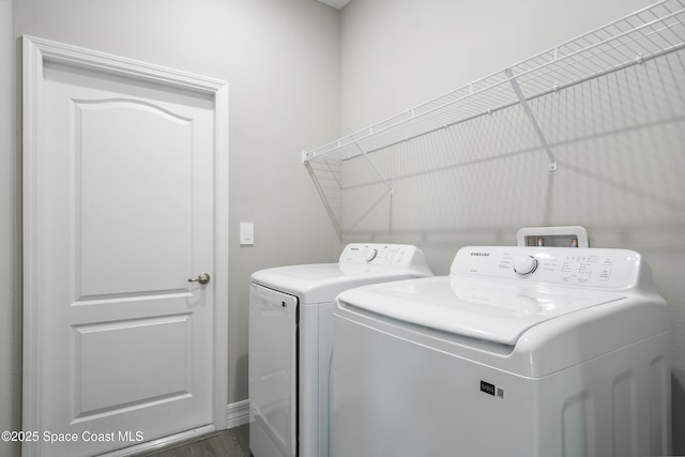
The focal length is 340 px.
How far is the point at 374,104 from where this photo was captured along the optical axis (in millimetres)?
2186

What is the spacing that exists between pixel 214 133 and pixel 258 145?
267 millimetres

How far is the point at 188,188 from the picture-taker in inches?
79.0

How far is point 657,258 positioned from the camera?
1.02 m

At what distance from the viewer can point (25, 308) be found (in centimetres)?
154

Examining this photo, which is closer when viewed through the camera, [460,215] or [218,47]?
[460,215]

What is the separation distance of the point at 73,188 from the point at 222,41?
3.86ft

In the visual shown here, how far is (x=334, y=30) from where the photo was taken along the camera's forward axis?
2.53 meters

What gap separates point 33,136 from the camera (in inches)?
61.6

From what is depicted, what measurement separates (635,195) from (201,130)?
2068 millimetres

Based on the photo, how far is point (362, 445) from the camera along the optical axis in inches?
36.9

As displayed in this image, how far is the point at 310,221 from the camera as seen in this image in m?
2.39

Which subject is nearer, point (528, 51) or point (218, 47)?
point (528, 51)

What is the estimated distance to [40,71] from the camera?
1.60 m

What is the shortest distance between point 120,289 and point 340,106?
72.3 inches

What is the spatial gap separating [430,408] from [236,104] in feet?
6.51

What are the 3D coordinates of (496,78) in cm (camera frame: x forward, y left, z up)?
(141, -63, 62)

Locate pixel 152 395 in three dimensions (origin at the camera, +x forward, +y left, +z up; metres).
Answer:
(1.88, 1.04, -0.91)

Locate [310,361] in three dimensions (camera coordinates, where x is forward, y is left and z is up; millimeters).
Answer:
(1231, 114, -477)

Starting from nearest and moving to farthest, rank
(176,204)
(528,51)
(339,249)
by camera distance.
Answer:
(528,51) < (176,204) < (339,249)

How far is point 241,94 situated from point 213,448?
80.1 inches

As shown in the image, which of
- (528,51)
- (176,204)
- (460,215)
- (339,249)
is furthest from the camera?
(339,249)

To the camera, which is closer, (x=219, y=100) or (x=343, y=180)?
(x=219, y=100)
